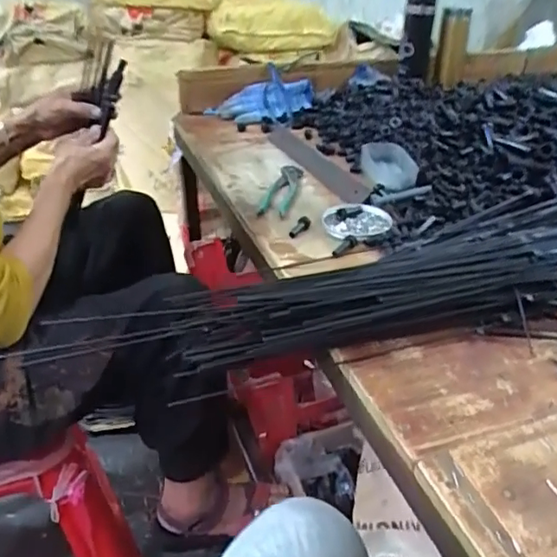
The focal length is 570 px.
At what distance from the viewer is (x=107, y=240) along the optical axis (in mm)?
1194

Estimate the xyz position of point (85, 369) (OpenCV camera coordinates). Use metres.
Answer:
(-0.248, 0.117, 0.730)

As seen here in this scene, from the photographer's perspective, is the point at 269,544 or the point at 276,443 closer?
the point at 269,544

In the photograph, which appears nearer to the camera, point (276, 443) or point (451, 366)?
point (451, 366)

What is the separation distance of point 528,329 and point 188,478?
58.4 centimetres

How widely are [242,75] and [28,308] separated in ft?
2.105

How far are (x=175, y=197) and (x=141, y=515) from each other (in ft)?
3.679

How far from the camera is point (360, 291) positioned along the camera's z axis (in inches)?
21.60

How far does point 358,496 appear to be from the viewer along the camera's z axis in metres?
0.897

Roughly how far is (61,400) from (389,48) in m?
1.752

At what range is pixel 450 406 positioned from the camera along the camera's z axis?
48.9 centimetres

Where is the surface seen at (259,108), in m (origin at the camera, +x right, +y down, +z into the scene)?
(-0.038, -0.333, 1.118)

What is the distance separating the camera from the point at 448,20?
3.796 feet

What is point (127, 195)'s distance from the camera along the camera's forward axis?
1061 mm

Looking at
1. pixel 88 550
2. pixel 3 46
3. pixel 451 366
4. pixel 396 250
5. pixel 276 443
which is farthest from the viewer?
pixel 3 46

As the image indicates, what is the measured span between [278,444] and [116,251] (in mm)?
531

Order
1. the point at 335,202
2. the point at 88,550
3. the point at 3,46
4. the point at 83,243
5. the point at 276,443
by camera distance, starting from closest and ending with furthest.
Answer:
the point at 335,202, the point at 88,550, the point at 276,443, the point at 83,243, the point at 3,46

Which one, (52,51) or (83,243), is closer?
(83,243)

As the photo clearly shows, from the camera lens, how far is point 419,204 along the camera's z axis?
75.2 centimetres

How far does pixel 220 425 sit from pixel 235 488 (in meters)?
0.246

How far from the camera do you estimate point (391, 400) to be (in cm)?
49.4

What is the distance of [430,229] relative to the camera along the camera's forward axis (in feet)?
2.334

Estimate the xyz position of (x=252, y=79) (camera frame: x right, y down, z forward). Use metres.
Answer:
(-0.049, -0.382, 1.093)
